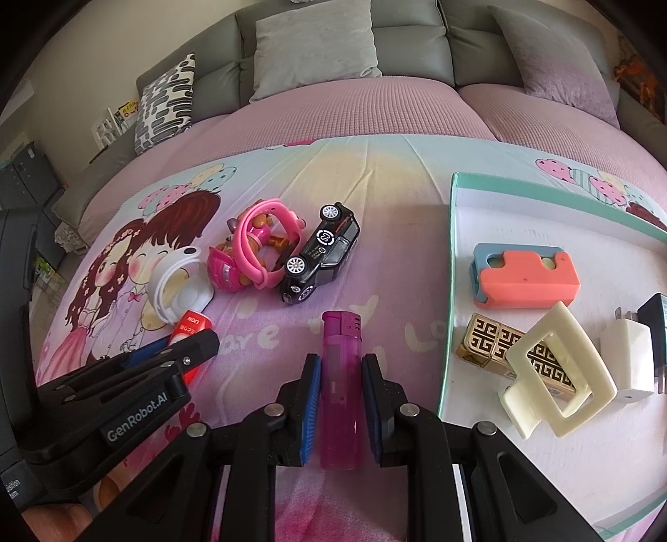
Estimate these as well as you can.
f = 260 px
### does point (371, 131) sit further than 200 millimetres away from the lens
yep

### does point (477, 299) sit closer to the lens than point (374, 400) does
nope

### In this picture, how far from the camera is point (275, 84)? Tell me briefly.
The depth is 551 millimetres.

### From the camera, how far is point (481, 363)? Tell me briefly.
Looks like 110 millimetres.

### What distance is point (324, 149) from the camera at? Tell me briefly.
Maybe 272 millimetres.

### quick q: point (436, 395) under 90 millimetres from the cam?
nope

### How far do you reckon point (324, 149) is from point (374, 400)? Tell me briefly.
My estimate is 283 millimetres.

